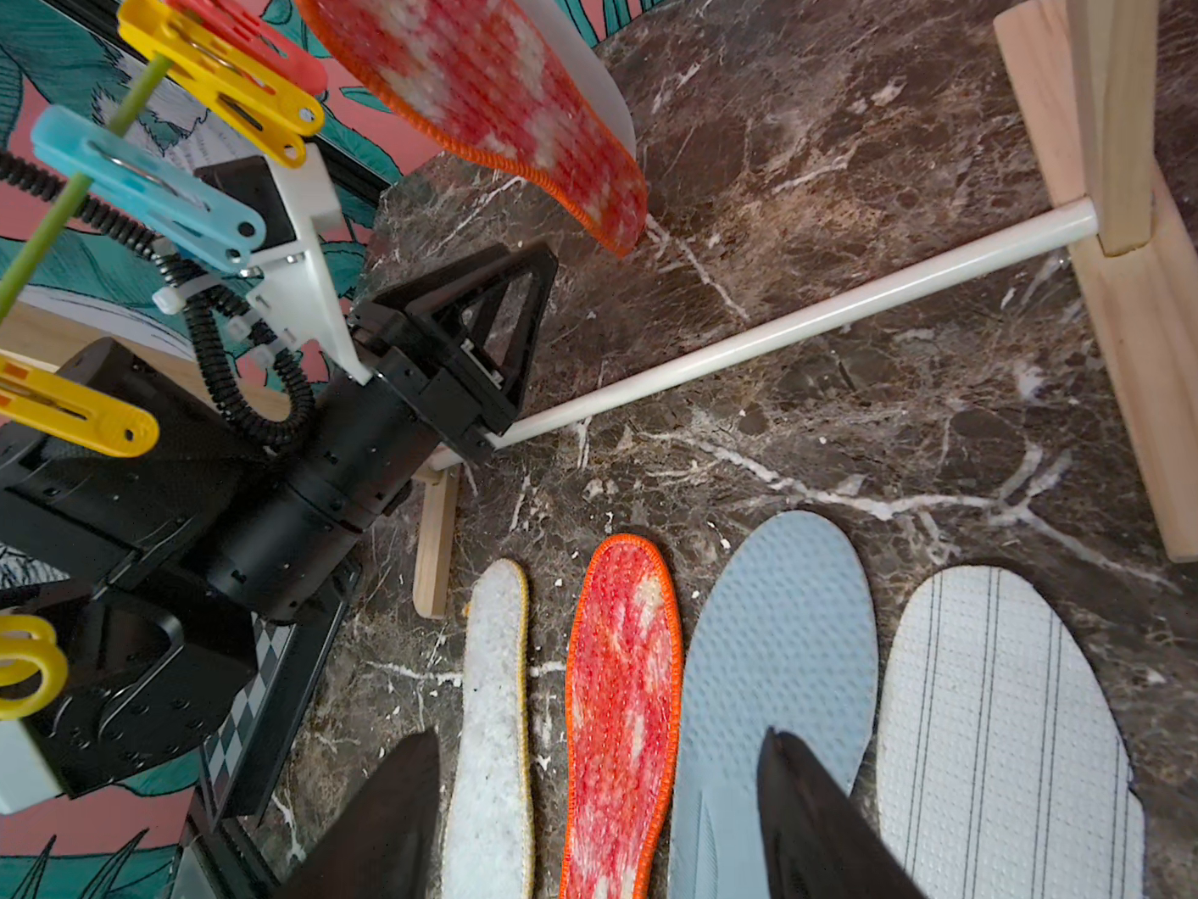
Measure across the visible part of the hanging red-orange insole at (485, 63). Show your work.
Actual span ≈ 6.8 cm
Opposite edges: (427, 136), (525, 14)
Apparent span = sqrt((525 - 427)^2 + (136 - 14)^2) = 156 px
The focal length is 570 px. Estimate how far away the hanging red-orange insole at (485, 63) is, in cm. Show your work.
Distance = focal length * actual span / apparent span = 570 * 6.8 / 156 = 24.8 cm
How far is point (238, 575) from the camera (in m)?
0.234
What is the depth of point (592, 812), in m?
0.288
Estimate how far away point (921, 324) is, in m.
0.254
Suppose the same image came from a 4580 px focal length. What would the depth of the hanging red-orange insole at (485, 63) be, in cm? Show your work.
Distance = focal length * actual span / apparent span = 4580 * 6.8 / 156 = 199.6 cm
